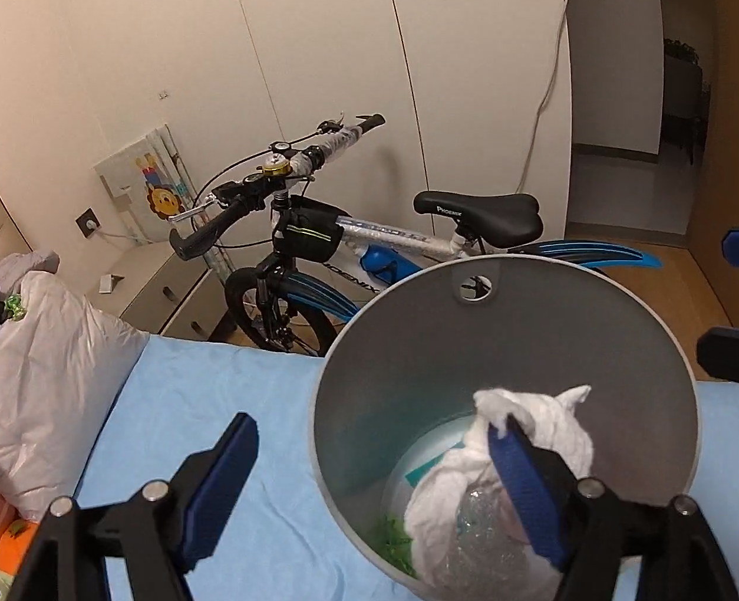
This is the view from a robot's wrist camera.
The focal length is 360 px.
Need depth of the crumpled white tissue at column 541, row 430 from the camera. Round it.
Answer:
5 inches or so.
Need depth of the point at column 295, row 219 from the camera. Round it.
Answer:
28 inches or so.
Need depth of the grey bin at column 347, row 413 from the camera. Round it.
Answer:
9 inches or so.
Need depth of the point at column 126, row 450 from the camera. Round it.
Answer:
20 inches or so.
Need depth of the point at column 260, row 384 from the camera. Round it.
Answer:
22 inches or so.
